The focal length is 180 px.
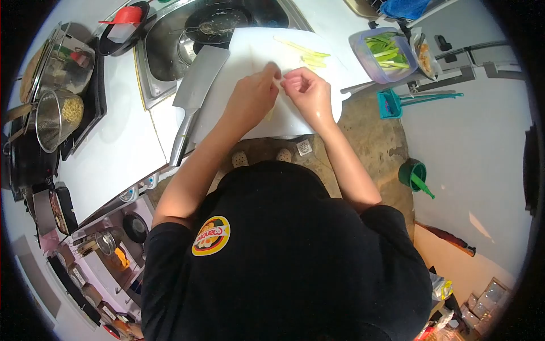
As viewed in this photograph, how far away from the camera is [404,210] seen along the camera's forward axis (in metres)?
1.486

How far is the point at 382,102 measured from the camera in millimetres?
1269

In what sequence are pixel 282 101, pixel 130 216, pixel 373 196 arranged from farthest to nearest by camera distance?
pixel 130 216, pixel 282 101, pixel 373 196

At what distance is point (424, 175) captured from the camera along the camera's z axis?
4.108ft

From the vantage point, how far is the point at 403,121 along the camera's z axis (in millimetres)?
1281

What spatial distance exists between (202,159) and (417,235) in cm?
238.8

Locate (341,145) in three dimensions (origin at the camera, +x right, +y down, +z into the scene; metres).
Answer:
(0.124, -0.045, 0.289)

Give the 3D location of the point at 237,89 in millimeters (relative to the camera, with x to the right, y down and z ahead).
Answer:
(-53, -130, 256)

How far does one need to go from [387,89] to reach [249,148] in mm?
1308

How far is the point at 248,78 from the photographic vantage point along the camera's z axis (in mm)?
243

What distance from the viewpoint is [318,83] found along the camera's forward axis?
0.834ft

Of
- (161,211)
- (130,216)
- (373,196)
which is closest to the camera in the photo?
(161,211)

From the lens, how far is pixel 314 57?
33.8 centimetres

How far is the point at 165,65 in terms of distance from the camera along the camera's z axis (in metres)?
0.445

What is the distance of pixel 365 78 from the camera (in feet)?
1.203

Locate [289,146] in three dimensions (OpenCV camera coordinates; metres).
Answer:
(0.142, -0.181, 1.288)

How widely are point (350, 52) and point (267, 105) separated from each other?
313 millimetres

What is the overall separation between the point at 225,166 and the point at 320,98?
1.070 m

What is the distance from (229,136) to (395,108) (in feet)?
5.240

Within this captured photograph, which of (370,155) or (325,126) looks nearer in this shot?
(325,126)

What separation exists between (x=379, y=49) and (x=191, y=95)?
50.2 centimetres

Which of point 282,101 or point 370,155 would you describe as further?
point 370,155

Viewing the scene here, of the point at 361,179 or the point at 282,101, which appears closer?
the point at 361,179
